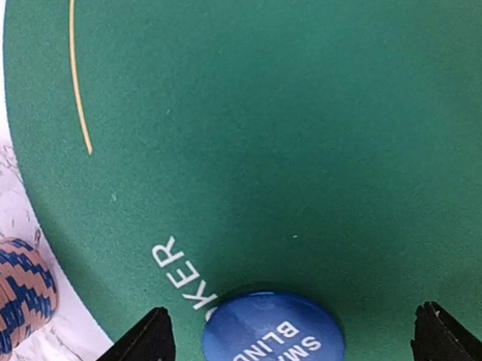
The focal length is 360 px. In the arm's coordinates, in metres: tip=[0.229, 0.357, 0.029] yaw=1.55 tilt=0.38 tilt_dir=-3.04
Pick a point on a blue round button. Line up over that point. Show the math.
Blue round button: at (273, 344)
Where the gripper would land: (297, 308)
Offset right in the image ≈ -0.008 m
Offset up in the image ≈ -0.015 m
Image right, in the arm's axes = (cos(yaw), sin(yaw)) = (cos(1.55), sin(1.55)) = (0.021, 1.000)
Image up, in the arm's axes = (-sin(yaw), cos(yaw)) = (-1.000, 0.021)
Move = offset right * image right + offset up * image up = -0.008 * (0.021, 1.000) + (-0.015) * (-1.000, 0.021) = (0.015, -0.008) m
Goal = tip + move = (0.229, 0.357) + (0.015, -0.008) = (0.244, 0.349) m
Distance to move = sqrt(0.015^2 + (-0.008)^2) = 0.017 m
Lined up to begin with (within 0.02 m)? 0.017 < 0.02, so yes
